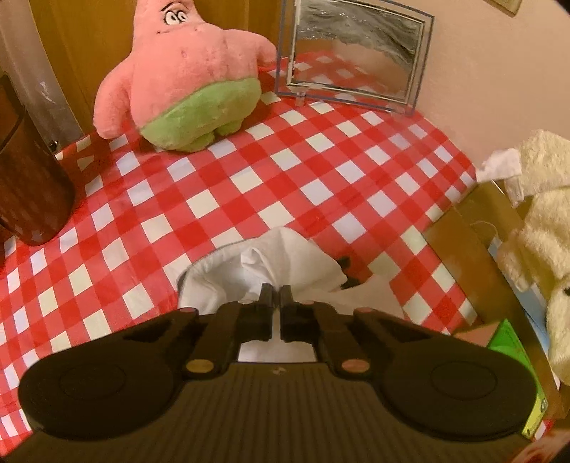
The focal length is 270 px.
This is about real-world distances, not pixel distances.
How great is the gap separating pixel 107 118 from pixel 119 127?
0.059 ft

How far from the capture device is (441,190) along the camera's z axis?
0.994ft

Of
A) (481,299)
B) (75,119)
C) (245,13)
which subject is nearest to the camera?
(481,299)

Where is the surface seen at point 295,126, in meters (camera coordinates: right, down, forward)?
(0.022, -0.131, 0.332)

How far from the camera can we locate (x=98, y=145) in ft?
0.989

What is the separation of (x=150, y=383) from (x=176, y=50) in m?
0.267

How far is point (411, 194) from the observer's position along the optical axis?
0.968 feet

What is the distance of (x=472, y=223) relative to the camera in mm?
277

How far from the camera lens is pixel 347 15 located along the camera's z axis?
0.264 metres

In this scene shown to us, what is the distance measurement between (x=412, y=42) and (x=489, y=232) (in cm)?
28.6

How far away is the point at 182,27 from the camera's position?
8.20 inches

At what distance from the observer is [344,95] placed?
13.92 inches

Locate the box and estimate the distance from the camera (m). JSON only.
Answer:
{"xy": [473, 242], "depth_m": 0.202}

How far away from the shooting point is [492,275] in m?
0.190

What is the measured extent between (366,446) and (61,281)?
0.313 metres

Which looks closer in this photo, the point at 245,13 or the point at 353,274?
the point at 353,274

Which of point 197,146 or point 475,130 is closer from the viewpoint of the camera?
point 197,146

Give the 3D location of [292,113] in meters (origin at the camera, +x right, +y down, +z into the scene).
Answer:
(0.019, -0.156, 0.345)

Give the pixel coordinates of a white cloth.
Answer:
[257, 274]
